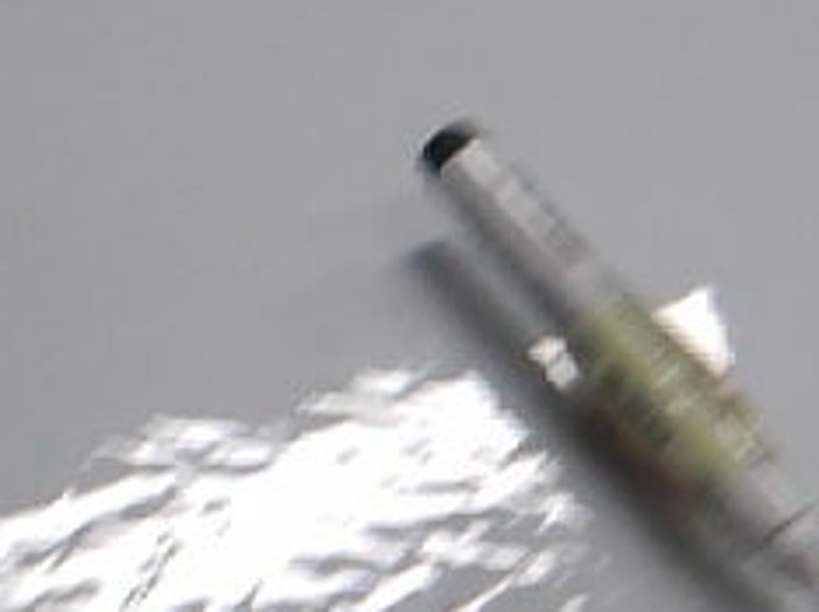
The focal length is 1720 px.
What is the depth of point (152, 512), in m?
0.308
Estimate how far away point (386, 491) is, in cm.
32.1
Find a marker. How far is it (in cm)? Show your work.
Position in the image: (684, 421)
Opposite edges: (610, 426), (687, 350)
Size in pixels = √((687 − 610)² + (426 − 350)²) = 108 px
True size ≈ 2.0 cm
Distance from the camera = focal length × true size / size in pixels = 1720 × 2.0 / 108 = 31.9 cm
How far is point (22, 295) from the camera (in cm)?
32.1
